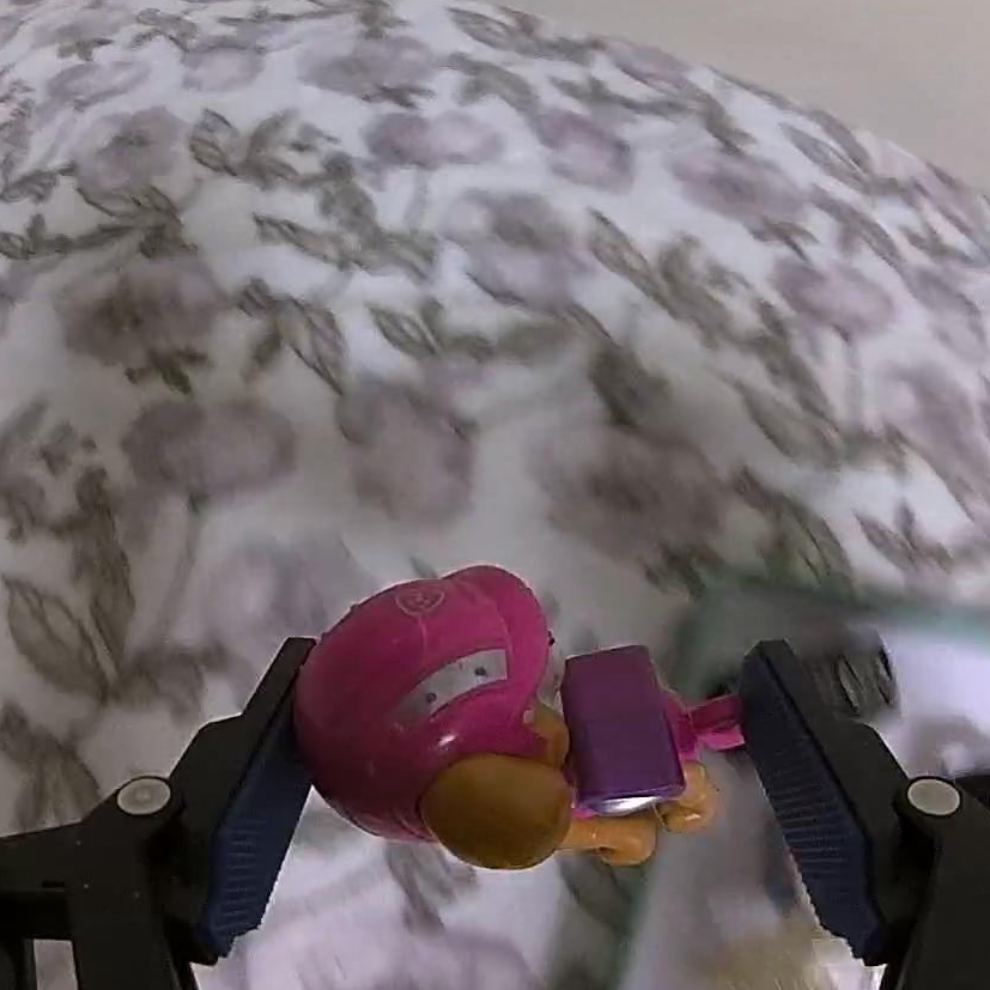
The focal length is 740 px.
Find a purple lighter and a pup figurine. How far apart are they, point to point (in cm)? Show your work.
Purple lighter: at (624, 749), depth ≈ 9.0 cm
Pup figurine: at (424, 723), depth ≈ 8.2 cm
Gap in the image plane ≈ 2.6 cm
Depth gap = 9.0 - 8.2 = 0.8 cm
Distance = √(gap in the image plane² + depth gap²) = √(2.6² + 0.8²) = 2.7 cm
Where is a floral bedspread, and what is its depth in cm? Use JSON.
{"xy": [104, 323], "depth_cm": 27.1}
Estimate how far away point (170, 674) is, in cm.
22.1
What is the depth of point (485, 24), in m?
0.393
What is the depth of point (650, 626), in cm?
25.6
